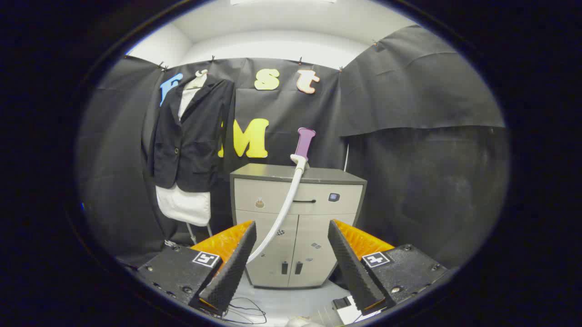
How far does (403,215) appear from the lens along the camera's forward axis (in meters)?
0.485

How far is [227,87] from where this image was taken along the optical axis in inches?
22.77

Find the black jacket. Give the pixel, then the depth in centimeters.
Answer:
(193, 136), 51.3 centimeters

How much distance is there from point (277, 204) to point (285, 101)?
34.83 inches

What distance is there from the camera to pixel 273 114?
1010mm

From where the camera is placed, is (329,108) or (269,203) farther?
(329,108)

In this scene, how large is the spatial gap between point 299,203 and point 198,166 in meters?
0.442

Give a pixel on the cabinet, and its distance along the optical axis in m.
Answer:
[295, 227], 0.519 m

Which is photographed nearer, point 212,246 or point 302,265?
point 212,246

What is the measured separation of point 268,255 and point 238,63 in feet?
5.257

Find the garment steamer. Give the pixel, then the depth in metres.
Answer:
[303, 145], 1.067 metres

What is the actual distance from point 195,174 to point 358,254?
622 millimetres

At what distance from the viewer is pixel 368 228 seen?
0.701 meters

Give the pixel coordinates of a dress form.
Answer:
(184, 204)

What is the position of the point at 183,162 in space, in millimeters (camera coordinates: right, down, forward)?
(-477, -14, 493)

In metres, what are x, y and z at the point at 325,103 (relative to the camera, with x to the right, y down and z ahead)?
(0.234, -0.552, 1.027)

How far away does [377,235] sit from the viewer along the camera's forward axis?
23.96 inches

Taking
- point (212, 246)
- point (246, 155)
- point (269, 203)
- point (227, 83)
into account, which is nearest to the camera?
point (212, 246)

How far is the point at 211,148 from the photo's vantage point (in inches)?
21.29

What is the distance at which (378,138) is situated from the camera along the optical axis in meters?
0.705

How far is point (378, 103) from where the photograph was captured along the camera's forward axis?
616mm
